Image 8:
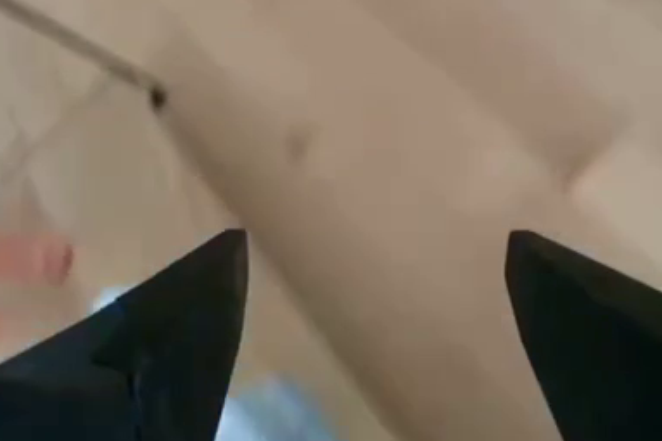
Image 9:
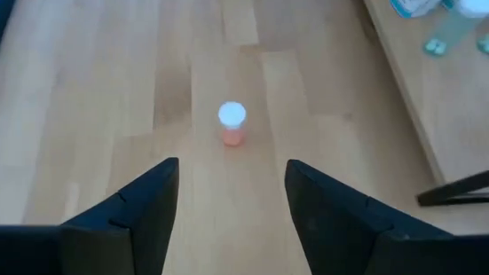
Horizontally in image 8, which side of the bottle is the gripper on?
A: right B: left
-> A
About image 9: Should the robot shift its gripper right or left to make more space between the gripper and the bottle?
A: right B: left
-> B
